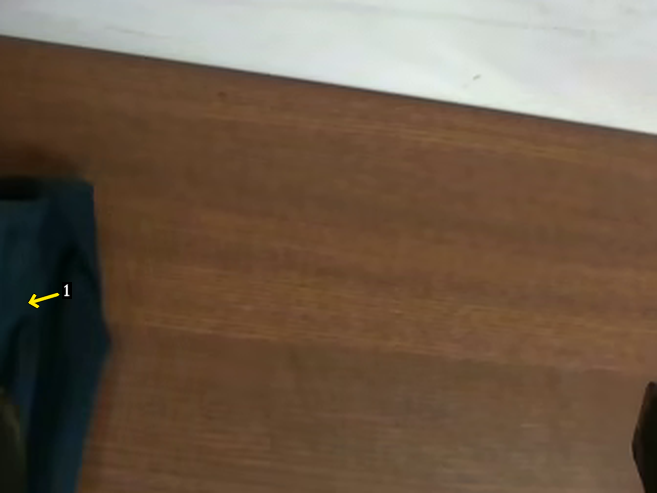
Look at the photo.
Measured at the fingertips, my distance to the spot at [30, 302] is 9.6 inches.
